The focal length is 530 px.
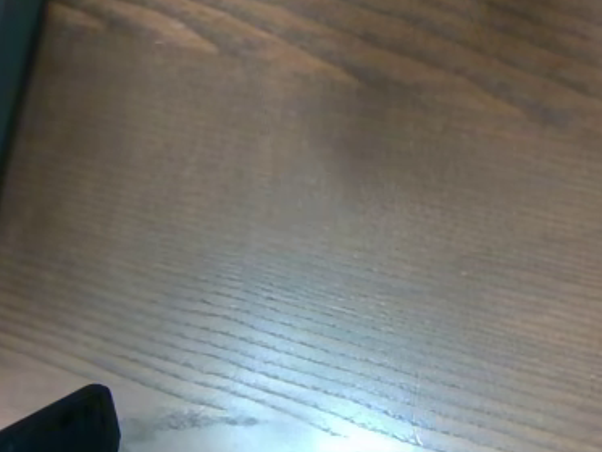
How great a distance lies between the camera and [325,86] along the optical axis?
0.880 ft

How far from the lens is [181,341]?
0.927 feet

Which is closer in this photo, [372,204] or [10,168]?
[372,204]

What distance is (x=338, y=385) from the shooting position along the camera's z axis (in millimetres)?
273

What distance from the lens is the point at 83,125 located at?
0.285 m

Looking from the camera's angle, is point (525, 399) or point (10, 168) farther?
point (10, 168)

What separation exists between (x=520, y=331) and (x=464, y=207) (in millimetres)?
71

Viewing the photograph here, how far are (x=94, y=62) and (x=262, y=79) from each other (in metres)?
0.087

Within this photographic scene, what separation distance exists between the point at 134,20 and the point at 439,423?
0.262 metres

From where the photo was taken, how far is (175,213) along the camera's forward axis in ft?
0.920

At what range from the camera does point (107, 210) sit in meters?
0.285

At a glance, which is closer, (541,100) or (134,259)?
(541,100)

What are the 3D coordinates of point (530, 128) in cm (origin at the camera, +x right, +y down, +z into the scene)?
(11.7, -5.0, 25.6)

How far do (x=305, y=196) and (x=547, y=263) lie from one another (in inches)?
5.10

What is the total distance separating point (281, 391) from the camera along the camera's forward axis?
0.907 ft

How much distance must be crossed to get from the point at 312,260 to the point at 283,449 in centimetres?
10.1

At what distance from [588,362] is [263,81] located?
22.2cm

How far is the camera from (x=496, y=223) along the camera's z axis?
260 millimetres

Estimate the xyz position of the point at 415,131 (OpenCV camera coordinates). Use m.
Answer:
(0.059, -0.048, 0.263)

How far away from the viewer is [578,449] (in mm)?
257

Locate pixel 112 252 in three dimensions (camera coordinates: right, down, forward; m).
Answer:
(-0.097, 0.014, 0.286)
